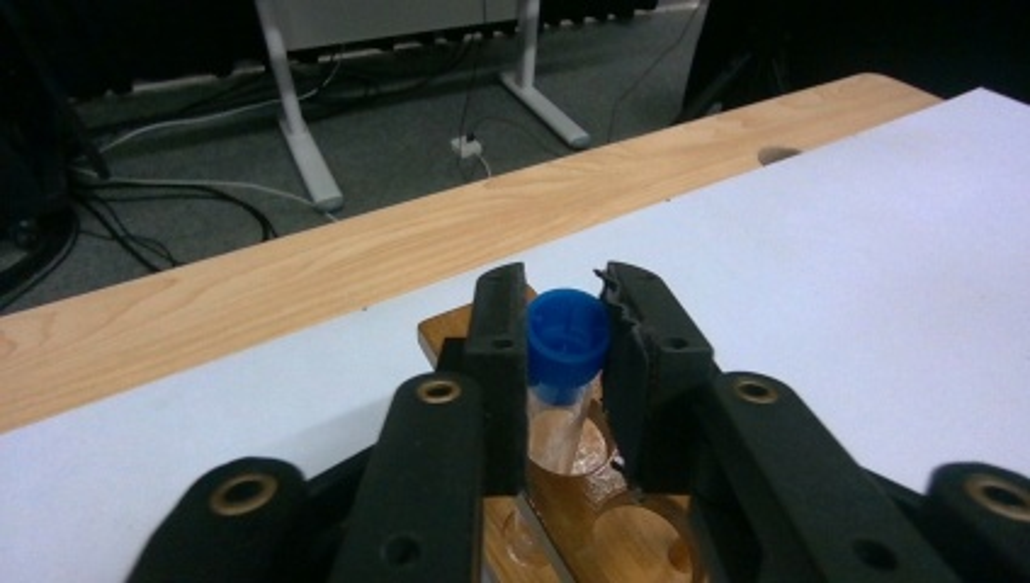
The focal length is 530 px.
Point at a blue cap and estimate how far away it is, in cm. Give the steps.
Pixel: (567, 319)
Edges: (568, 290), (568, 402)
Apparent size = 402 - 290 = 112 px
True size ≈ 2.0 cm
Distance from the camera = focal length × true size / apparent size = 530 × 2.0 / 112 = 9.5 cm
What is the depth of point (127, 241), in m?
1.191
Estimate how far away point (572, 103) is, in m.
1.743
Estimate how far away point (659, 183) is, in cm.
38.5
